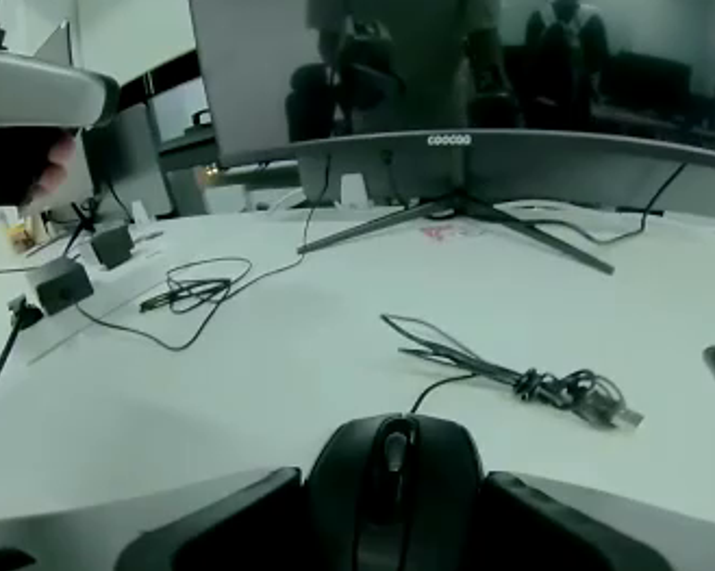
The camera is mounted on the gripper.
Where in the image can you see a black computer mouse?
396,506
